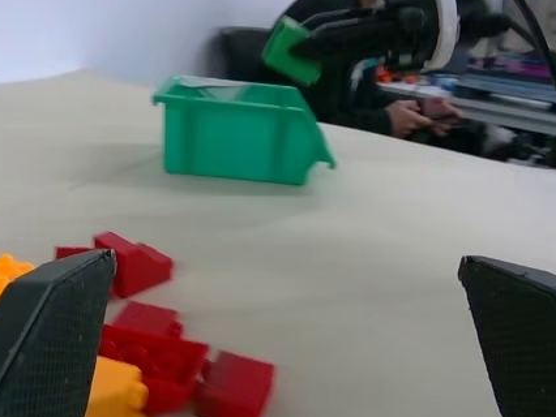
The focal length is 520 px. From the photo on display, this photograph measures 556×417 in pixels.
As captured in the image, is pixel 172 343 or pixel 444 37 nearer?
pixel 172 343

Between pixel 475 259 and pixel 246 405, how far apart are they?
131 mm

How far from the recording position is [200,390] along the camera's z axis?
20.5 cm

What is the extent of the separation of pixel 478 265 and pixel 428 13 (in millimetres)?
308

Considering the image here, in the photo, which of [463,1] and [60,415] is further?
[463,1]

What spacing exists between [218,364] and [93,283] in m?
0.143

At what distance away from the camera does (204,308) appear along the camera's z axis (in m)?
0.290

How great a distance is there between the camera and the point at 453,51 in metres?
0.391

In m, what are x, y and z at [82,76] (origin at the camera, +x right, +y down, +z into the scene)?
(-0.319, -0.216, 0.837)

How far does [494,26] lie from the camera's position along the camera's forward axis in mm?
377

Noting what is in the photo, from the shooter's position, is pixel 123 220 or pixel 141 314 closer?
pixel 141 314

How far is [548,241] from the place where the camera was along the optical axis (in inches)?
17.39

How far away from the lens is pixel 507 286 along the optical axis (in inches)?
3.45

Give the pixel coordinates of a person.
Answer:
[325, 4]

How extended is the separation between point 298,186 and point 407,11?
191 mm

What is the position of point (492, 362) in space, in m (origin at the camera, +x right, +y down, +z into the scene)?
(0.038, 0.027, 0.091)

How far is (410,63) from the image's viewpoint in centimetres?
37.7

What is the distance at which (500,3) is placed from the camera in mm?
377
